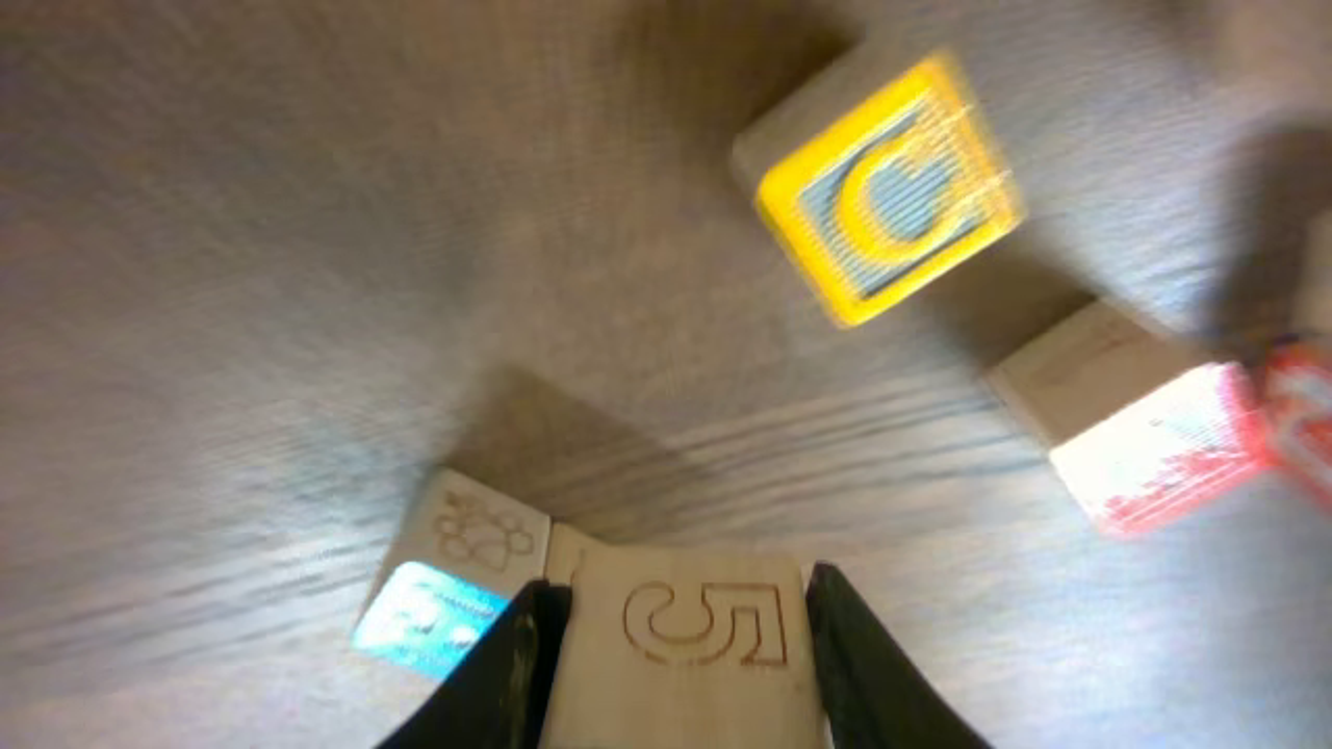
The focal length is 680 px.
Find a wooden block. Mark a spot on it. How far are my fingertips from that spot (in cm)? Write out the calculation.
Where the fingertips would meet: at (659, 615), depth ≈ 9.5 cm
Wooden block: at (687, 656), depth ≈ 7.4 cm
Forward = object depth - fingertip depth = 7.4 - 9.5 = -2.1 cm
Right of the fingertips ≈ 0.3 cm
Down from the fingertips ≈ -0.3 cm
Total distance = √(forward² + right² + down²) = √((-2.1)² + 0.3² + (-0.3)²) = 2.1 cm
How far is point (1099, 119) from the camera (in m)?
0.12
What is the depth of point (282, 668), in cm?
19.0
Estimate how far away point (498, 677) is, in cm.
6.4
